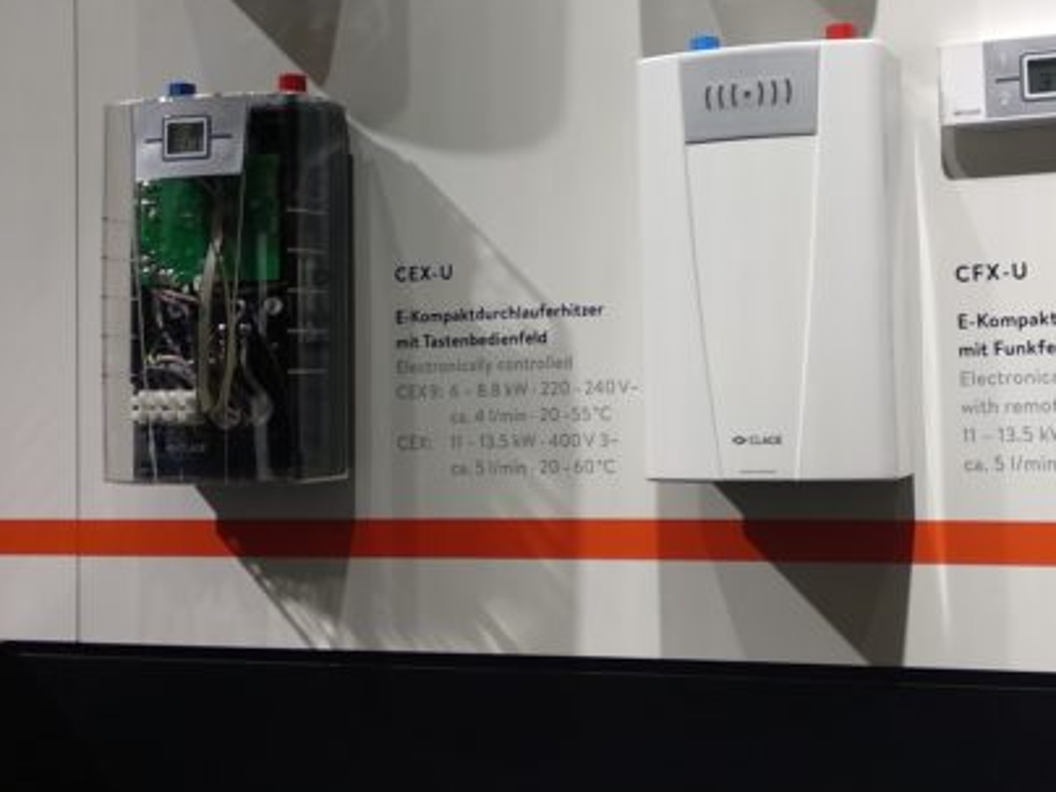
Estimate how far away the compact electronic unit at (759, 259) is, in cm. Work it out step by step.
Endpoints: (767, 44), (782, 483)
Physical span ≈ 30.9 cm
Apparent span = √((782 - 767)² + (483 - 44)²) = 439 px
Focal length ≈ 1570 px
Depth = focal length · physical span / apparent span = 1570 · 30.9 / 439 = 110.5 cm
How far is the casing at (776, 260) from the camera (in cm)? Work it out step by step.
Endpoints: (768, 44), (779, 482)
Physical span ≈ 30.8 cm
Apparent span = √((779 - 768)² + (482 - 44)²) = 438 px
Depth = focal length · physical span / apparent span = 1570 · 30.8 / 438 = 110.4 cm
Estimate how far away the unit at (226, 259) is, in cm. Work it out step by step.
Endpoints: (229, 95), (226, 485)
Physical span ≈ 30.7 cm
Apparent span = √((229 - 226)² + (485 - 95)²) = 390 px
Depth = focal length · physical span / apparent span = 1570 · 30.7 / 390 = 123.6 cm
